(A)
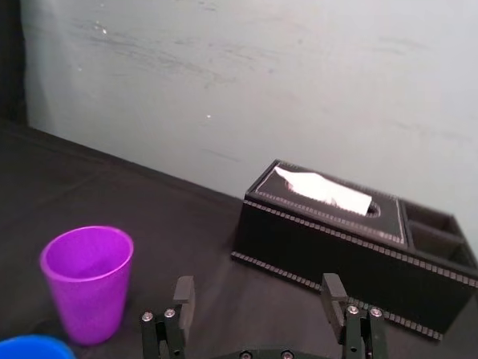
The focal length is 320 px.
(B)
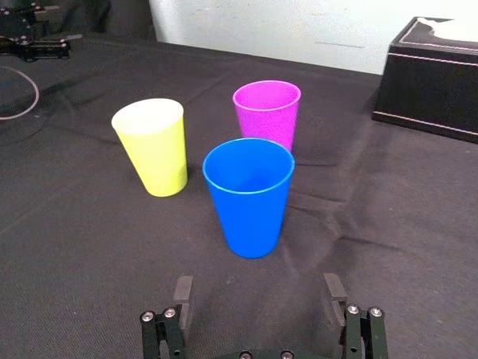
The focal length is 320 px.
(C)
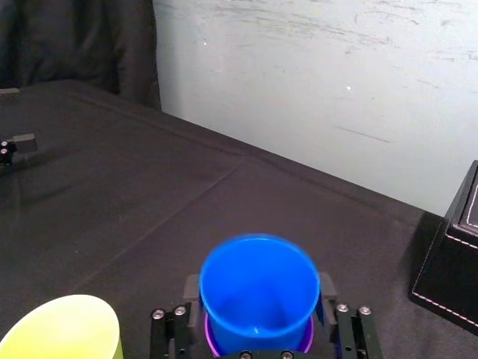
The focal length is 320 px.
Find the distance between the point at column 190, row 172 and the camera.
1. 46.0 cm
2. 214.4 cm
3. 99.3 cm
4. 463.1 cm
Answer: 1. 46.0 cm
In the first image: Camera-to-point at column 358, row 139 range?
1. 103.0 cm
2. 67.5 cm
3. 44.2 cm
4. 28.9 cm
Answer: 2. 67.5 cm
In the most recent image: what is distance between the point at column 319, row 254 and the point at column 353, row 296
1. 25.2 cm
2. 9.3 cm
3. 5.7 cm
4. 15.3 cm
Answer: 3. 5.7 cm
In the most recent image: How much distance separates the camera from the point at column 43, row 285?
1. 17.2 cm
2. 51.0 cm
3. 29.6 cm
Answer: 3. 29.6 cm
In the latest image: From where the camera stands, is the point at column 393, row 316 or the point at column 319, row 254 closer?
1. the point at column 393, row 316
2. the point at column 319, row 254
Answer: 1. the point at column 393, row 316
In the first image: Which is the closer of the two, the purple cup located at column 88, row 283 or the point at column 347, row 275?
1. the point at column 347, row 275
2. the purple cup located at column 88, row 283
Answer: 2. the purple cup located at column 88, row 283
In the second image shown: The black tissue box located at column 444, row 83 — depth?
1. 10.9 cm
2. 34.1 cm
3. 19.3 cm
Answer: 2. 34.1 cm
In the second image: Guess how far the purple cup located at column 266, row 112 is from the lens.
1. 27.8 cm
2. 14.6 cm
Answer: 1. 27.8 cm
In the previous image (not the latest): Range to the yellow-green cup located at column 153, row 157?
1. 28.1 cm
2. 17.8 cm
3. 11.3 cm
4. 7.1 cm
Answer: 1. 28.1 cm
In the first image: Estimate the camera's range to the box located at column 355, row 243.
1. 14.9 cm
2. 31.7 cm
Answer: 2. 31.7 cm
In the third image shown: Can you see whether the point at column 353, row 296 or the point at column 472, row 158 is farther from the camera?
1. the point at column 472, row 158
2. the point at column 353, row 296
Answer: 1. the point at column 472, row 158
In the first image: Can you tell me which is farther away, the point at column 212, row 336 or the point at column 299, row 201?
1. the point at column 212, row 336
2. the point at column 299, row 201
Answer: 2. the point at column 299, row 201
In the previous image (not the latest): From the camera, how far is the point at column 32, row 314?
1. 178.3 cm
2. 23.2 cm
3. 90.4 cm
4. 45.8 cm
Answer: 2. 23.2 cm
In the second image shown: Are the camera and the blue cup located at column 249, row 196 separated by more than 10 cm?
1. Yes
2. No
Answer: 1. Yes
